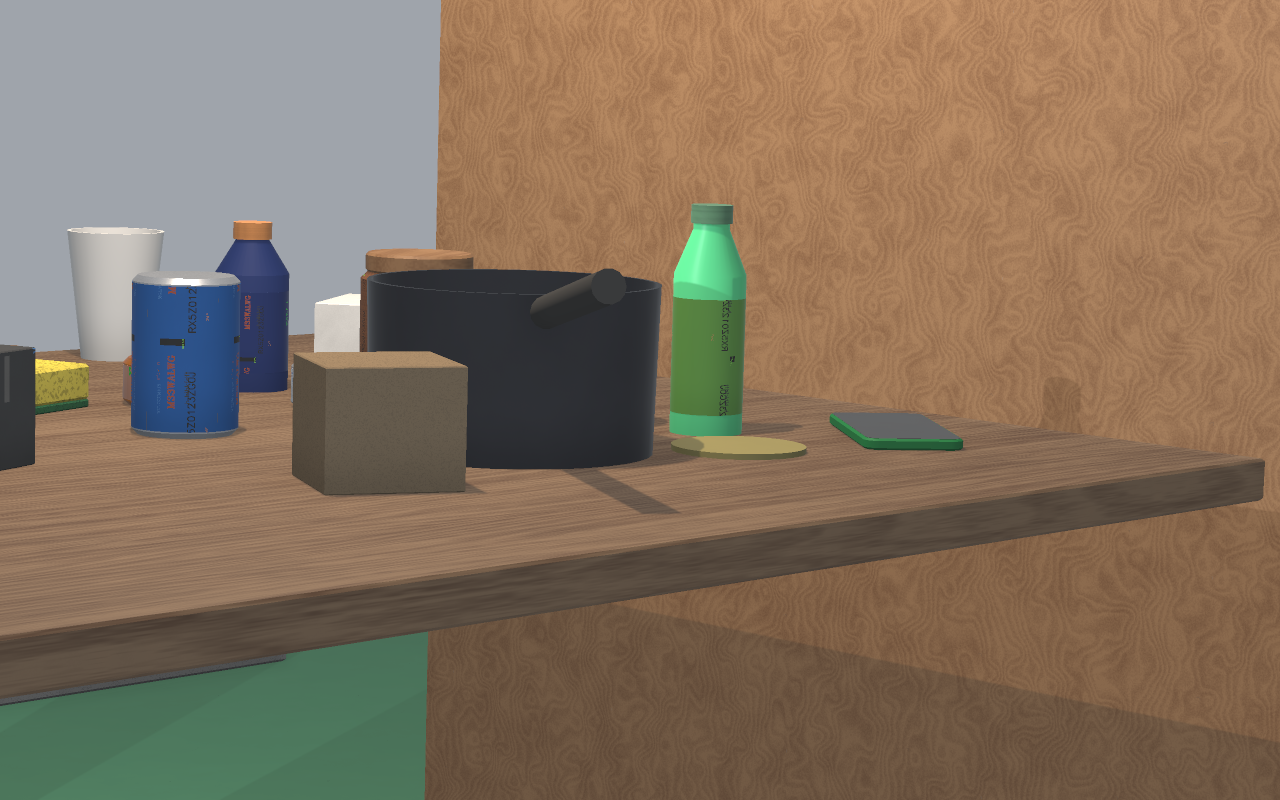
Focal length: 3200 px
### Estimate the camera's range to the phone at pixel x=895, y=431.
Around 2.27 metres

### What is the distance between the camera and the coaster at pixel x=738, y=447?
Around 2.20 metres

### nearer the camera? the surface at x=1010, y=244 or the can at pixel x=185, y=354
The can at pixel x=185, y=354

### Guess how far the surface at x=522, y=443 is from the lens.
Around 2.09 metres

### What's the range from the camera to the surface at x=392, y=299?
Around 2.11 metres

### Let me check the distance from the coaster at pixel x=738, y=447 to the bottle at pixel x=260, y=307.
Around 0.45 metres

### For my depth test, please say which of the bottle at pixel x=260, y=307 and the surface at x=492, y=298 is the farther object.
The bottle at pixel x=260, y=307

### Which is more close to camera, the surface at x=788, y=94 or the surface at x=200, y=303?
The surface at x=200, y=303

